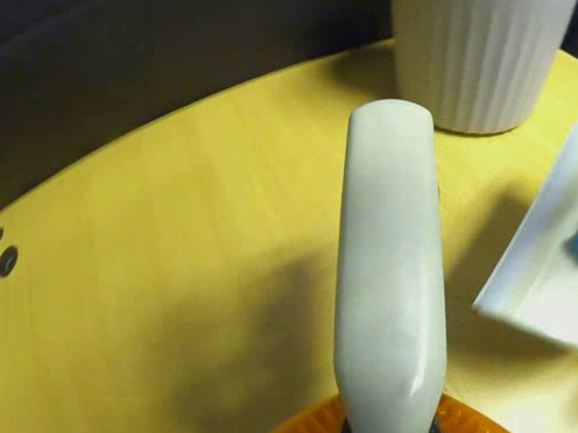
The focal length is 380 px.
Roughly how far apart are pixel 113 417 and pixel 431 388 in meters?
0.315

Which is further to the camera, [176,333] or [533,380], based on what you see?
[176,333]

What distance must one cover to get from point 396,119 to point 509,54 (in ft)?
0.771

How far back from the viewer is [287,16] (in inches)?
15.80

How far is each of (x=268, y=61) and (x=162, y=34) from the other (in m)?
0.166

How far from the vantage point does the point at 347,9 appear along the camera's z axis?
421 millimetres

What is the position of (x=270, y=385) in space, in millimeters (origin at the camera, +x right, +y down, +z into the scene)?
(-21, 147, 263)

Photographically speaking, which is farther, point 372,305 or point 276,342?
point 276,342

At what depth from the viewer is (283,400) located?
0.253m

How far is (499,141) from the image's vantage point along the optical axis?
0.358m

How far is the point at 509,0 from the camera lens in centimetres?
21.9

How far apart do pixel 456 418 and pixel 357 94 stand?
1.431 ft

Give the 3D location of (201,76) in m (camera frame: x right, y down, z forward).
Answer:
(-0.122, -0.201, 0.442)

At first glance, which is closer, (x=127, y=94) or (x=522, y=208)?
(x=522, y=208)

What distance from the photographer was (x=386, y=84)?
18.03 inches

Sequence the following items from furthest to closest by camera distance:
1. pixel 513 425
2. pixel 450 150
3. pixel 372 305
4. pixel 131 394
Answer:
1. pixel 450 150
2. pixel 131 394
3. pixel 513 425
4. pixel 372 305

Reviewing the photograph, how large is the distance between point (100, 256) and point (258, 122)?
10.23 inches

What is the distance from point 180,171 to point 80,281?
0.607 ft

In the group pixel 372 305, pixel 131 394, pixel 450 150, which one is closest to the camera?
pixel 372 305

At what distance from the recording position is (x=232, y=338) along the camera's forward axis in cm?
29.4

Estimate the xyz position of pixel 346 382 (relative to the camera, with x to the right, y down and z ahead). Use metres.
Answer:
(0.015, 0.057, 0.102)

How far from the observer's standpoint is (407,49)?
33.9cm

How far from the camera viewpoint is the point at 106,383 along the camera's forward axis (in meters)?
0.293
